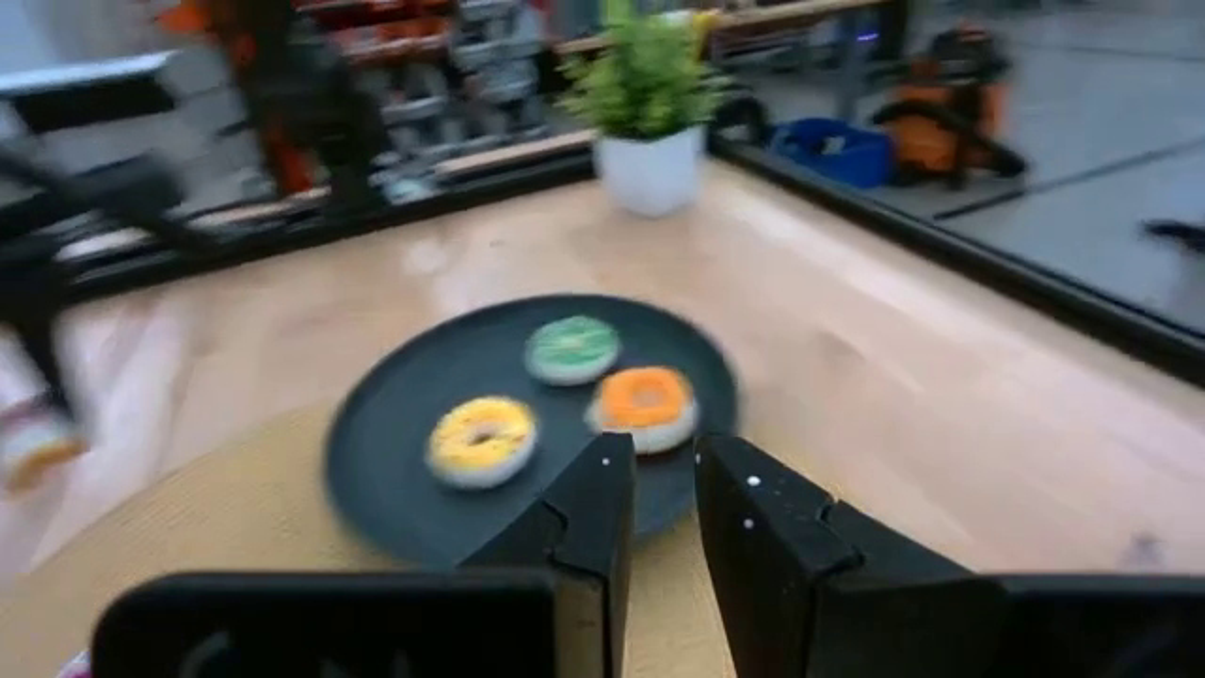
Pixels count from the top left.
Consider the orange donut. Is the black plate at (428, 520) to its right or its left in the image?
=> left
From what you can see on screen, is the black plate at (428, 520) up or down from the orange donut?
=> down
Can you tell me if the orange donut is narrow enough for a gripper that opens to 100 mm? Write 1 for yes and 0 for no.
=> 1
